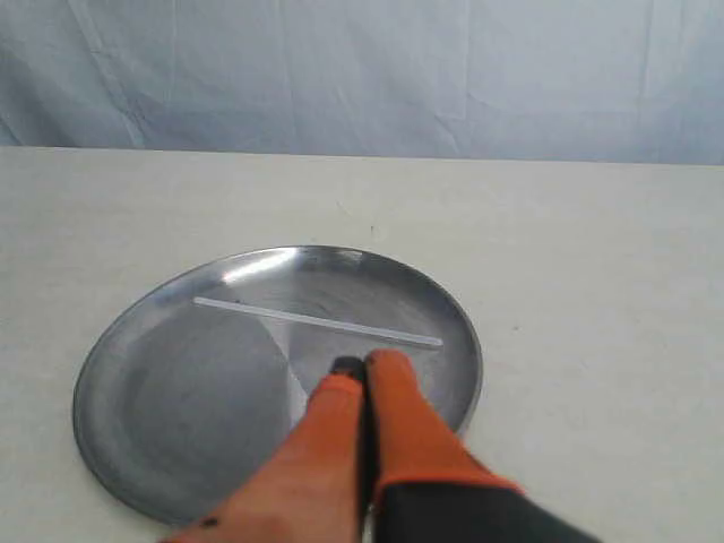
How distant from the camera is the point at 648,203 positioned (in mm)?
584

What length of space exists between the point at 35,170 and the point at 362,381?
0.71 meters

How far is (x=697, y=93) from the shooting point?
2.354 ft

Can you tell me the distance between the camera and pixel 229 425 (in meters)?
0.34

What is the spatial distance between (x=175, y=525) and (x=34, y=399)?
0.495 feet

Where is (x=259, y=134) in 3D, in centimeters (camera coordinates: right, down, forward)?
(-14.4, -16.7, 79.7)

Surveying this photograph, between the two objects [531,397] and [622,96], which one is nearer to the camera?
[531,397]

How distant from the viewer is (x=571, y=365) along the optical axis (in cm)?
38.2

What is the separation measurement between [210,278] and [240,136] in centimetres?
39.3

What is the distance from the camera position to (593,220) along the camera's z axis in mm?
555

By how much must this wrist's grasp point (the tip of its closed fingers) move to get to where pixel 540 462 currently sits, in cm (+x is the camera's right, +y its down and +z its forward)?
(10.0, 8.6, 19.7)

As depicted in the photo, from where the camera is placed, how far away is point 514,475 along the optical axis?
0.31 meters

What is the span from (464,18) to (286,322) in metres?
0.47

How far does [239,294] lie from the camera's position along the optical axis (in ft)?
1.48

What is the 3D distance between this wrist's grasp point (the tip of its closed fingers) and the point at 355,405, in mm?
28

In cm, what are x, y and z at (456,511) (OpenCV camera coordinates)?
(1.1, 2.9, 6.3)

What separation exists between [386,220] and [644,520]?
34.5 centimetres

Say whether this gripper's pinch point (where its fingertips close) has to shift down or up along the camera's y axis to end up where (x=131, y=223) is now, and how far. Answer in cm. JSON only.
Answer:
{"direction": "up", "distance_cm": 6.2}

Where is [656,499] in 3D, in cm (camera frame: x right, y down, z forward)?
(15.6, 13.1, 29.7)

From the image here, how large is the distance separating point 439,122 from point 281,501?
2.412ft

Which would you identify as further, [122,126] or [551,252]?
[122,126]

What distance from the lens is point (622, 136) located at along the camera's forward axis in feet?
2.47

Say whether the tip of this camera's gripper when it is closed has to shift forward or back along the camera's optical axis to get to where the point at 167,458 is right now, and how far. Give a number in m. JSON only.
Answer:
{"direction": "forward", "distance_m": 0.200}

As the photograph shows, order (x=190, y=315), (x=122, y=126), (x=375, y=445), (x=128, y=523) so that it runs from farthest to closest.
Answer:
(x=122, y=126) → (x=190, y=315) → (x=128, y=523) → (x=375, y=445)

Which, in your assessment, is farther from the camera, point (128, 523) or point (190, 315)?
point (190, 315)

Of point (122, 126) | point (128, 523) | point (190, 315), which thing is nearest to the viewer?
point (128, 523)

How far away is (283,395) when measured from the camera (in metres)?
0.36
